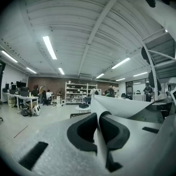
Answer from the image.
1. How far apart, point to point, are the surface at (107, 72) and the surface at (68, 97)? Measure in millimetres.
Around 4088 millimetres
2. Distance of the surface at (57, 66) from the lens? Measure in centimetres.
Around 350.5 centimetres
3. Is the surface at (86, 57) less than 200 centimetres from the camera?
No
